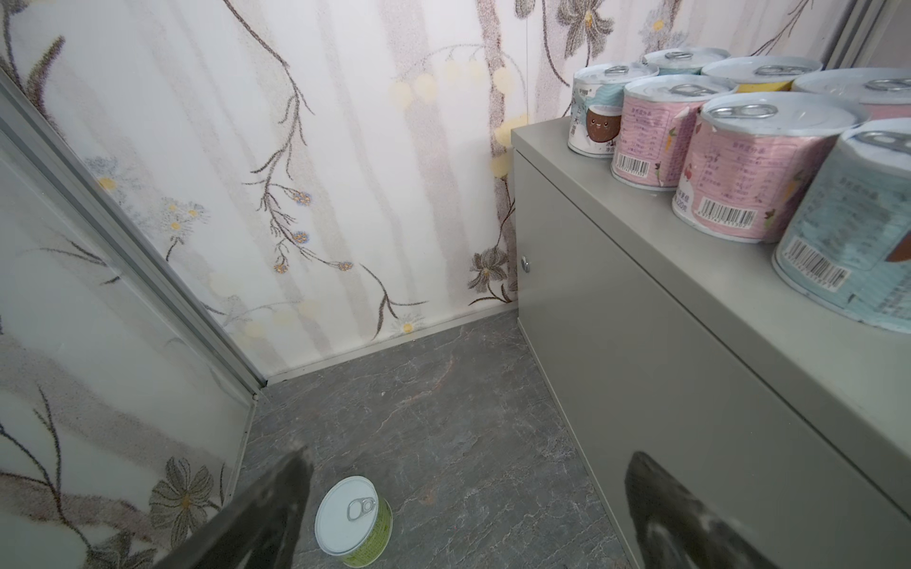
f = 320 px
end effector approach distance the blue can at (842,253):
7.0 centimeters
the blue can at (842,253) offset left or right of the gripper:
right: 17.2 centimeters
axial distance tip to the green can at (352,530):
14.6 centimeters
the pink can at (764,137) left/right from fingers:
right: 15.8 centimeters
axial distance tip to the pink can at (764,137):
11.7 centimeters
